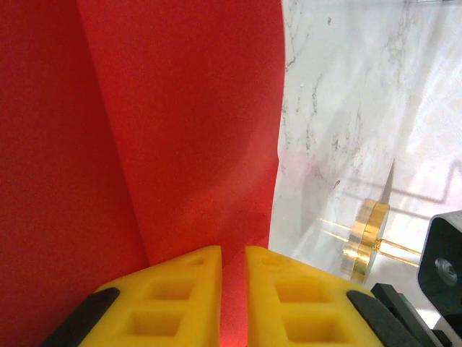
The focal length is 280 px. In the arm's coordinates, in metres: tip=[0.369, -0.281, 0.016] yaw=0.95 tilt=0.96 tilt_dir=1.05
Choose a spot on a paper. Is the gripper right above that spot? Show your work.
Paper: at (180, 129)
Spot straight below the gripper: (223, 255)
Error right in the picture ≈ -0.009 m
Error up in the picture ≈ 0.045 m
Picture right, in the arm's axes = (cos(yaw), sin(yaw)) = (cos(0.95), sin(0.95)) = (0.582, 0.813)
Picture up, in the arm's axes = (-sin(yaw), cos(yaw)) = (-0.813, 0.582)
Move = error right * picture right + error up * picture up = -0.009 * (0.582, 0.813) + 0.045 * (-0.813, 0.582) = (-0.042, 0.019) m
Goal = tip + move = (0.369, -0.281) + (-0.042, 0.019) = (0.327, -0.262) m
Distance to move = sqrt((-0.042)^2 + 0.019^2) = 0.046 m
Lined up (within 0.02 m)? 0.046 >= 0.02, so no
